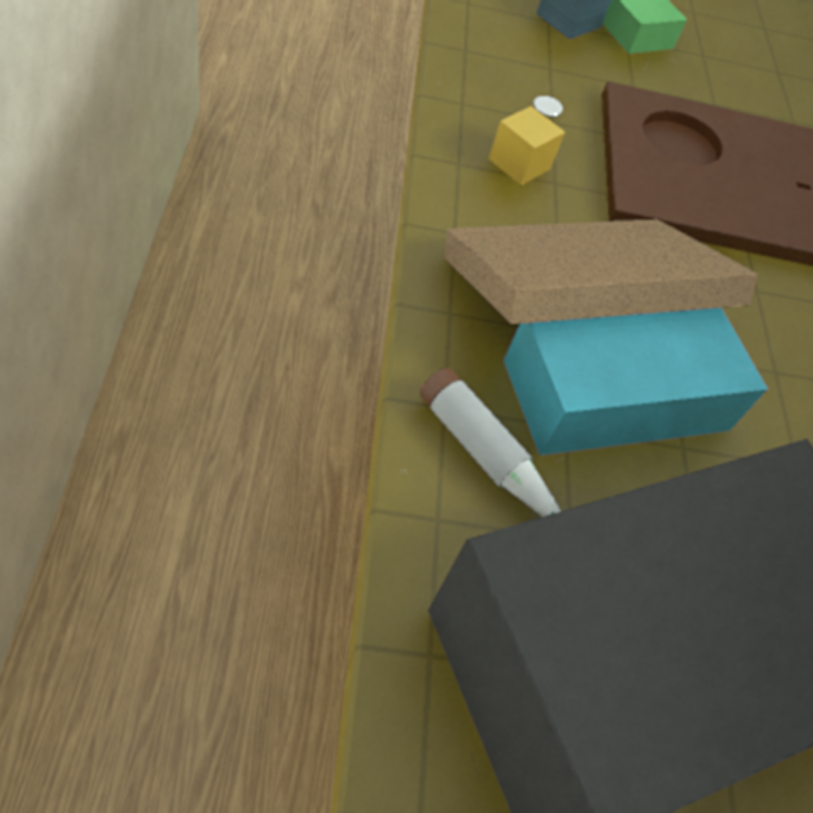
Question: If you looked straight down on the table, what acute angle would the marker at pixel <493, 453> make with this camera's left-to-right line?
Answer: 52°

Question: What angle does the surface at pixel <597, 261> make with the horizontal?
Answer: 27°

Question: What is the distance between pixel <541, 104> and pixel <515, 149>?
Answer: 7.6 cm

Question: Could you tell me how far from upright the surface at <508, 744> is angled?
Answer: 0°

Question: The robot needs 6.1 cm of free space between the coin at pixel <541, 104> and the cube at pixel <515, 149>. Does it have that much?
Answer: no

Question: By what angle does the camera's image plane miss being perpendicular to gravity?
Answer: 36°

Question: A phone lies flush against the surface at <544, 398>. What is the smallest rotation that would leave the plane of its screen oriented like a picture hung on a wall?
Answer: 0°

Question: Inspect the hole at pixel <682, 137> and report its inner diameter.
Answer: 5.2 cm

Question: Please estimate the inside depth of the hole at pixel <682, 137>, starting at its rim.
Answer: 0.8 cm

